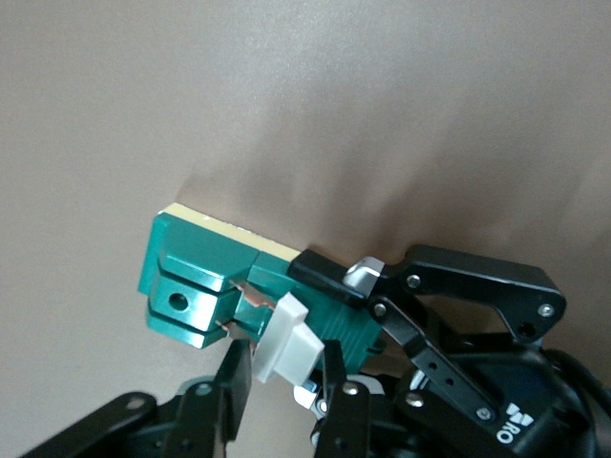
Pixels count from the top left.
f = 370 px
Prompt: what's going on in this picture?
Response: black robot grippers are holding a green plastic part with copper-coloured metal pieces and a white block on it, in front of a plain greyish-beige surface.

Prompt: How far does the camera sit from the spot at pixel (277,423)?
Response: 9.1 inches

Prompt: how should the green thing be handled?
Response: grip it firmly by its plastic body and try not to bend the copper-coloured metal bits.

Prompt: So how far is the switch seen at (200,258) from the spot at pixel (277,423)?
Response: 5.4 inches

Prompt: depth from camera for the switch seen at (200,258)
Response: 6.2 inches

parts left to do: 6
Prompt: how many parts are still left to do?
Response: there are 6 parts left to do.

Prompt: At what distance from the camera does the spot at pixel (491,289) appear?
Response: 5.2 inches

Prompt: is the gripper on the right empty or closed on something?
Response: it's closed on something, with its fingers around the green part.

